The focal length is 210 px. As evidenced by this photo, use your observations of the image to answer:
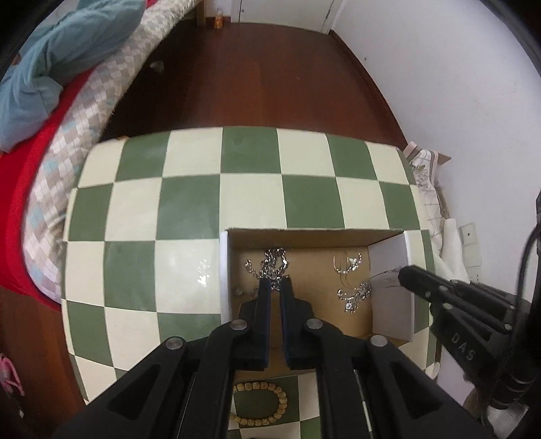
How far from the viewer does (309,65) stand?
103.3 cm

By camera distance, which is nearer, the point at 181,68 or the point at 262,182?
the point at 262,182

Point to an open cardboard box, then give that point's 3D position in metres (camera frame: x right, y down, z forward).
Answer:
(314,235), at (0.037, 0.005, 0.181)

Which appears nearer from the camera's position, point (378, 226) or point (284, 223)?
point (284, 223)

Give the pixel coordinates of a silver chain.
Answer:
(271, 265)

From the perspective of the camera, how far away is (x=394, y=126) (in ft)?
3.047

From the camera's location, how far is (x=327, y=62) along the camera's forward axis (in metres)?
1.089

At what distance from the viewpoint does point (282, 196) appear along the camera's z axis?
24.8 centimetres

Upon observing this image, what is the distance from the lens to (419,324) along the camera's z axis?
0.236 m

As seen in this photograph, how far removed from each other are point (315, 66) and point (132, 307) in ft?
4.975

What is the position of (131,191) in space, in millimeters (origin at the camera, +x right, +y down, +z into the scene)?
(-180, -48, 216)

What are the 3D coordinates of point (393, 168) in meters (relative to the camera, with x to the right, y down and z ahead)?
(0.204, -0.103, 0.298)

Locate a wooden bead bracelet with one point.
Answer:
(260, 404)

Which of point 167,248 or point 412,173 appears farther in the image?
point 412,173

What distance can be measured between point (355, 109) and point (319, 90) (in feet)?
0.773

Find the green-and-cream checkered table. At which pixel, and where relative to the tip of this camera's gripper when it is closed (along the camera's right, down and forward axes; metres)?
(189, 203), offset (-0.096, -0.065, 0.096)

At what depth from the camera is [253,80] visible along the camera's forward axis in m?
0.899

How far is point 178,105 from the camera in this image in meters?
0.780

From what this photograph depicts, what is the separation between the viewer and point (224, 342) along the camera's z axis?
6.3 centimetres

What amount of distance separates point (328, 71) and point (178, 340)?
4.994 feet

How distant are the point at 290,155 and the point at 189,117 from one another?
2.472 feet
